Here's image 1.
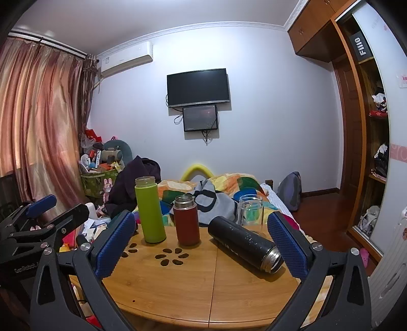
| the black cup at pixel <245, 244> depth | 28.8cm |
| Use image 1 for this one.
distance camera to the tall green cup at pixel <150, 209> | 38.7cm |
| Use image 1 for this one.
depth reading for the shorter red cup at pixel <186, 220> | 37.1cm |
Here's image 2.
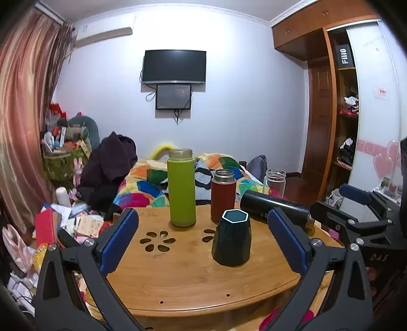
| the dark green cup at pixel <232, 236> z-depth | 23.1cm |
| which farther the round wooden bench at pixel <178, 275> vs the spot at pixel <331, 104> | the spot at pixel <331, 104> |
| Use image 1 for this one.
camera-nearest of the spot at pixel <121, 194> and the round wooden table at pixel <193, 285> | the round wooden table at pixel <193, 285> |
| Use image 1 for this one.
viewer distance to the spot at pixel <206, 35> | 158.9cm |
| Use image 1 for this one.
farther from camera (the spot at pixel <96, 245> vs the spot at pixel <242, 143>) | the spot at pixel <242, 143> |
